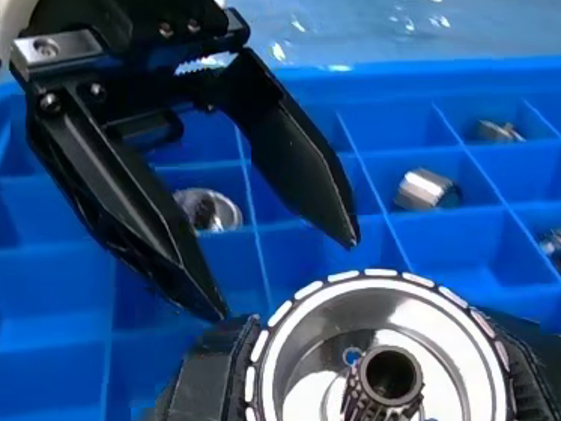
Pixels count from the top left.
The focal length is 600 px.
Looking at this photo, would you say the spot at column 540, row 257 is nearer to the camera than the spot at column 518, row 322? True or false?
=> false
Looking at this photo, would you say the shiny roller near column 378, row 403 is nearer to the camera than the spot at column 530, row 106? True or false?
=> true
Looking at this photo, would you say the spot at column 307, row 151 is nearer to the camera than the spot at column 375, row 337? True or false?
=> false
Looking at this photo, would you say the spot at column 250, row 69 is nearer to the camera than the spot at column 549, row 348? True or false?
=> false
